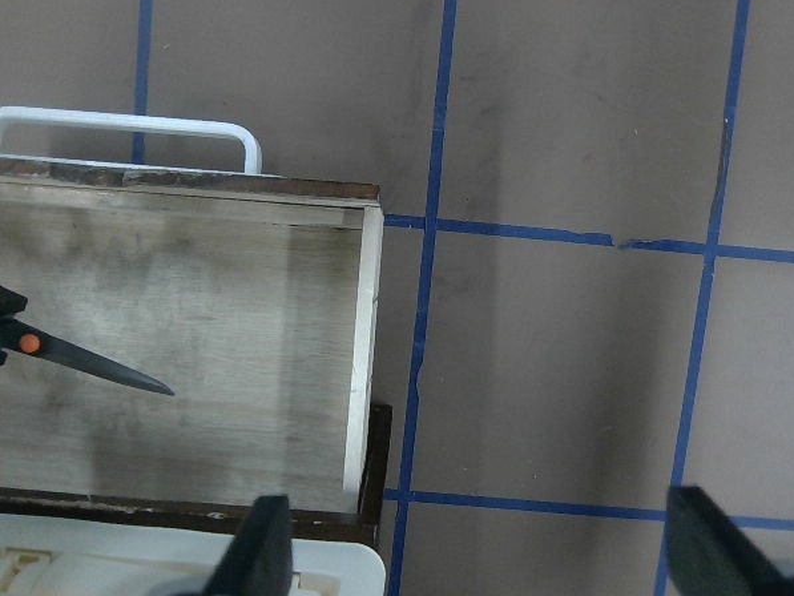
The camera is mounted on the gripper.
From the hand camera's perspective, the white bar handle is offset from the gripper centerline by 13.7 centimetres up.
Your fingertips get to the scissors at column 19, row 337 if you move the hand 22.9 centimetres left, 1.1 centimetres up and 16.6 centimetres forward.
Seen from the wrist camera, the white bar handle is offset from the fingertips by 26.4 centimetres left.
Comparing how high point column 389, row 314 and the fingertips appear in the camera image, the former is higher.
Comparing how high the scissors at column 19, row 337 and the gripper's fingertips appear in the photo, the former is higher.
